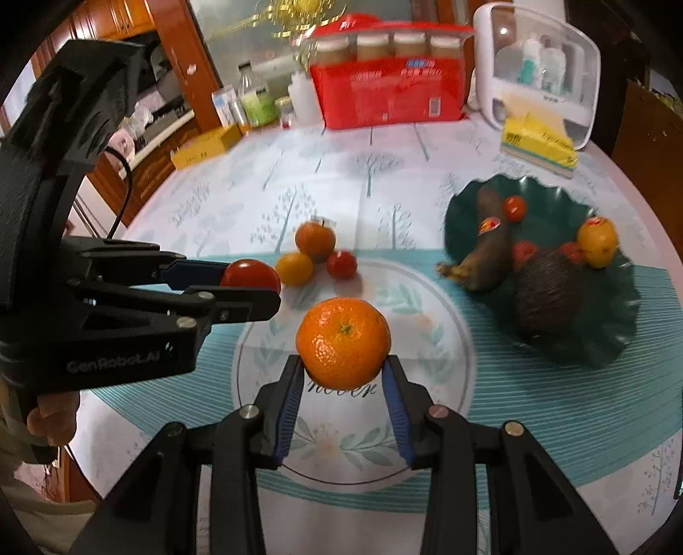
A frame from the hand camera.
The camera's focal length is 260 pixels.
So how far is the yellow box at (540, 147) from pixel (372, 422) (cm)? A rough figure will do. 44 cm
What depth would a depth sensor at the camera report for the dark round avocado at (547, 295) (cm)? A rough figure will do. Around 14 cm.
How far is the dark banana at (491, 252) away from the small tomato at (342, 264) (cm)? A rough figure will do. The distance is about 13 cm.
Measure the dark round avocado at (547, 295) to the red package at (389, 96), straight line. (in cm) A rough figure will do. Approximately 42 cm.
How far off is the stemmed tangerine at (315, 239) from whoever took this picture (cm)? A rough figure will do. Roughly 23 cm.
